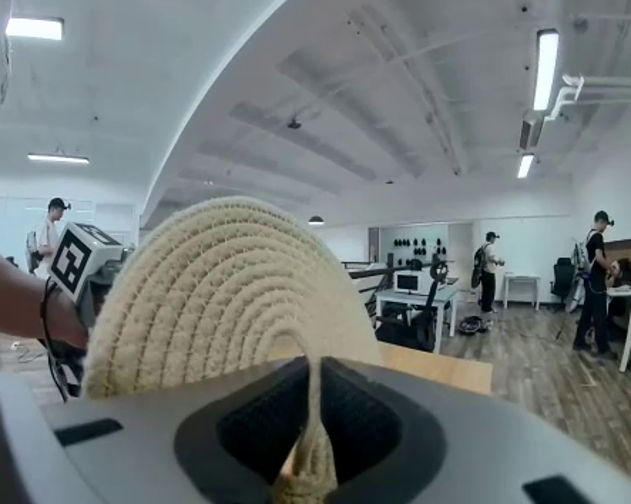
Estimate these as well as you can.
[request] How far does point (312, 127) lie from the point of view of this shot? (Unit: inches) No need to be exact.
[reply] 152in
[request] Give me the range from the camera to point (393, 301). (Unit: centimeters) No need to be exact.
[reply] 228cm
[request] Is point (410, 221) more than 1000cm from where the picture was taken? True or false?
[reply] false
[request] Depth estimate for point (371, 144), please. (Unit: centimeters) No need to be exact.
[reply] 441cm
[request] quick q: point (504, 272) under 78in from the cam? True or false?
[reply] false
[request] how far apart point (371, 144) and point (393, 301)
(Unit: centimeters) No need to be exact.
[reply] 365cm
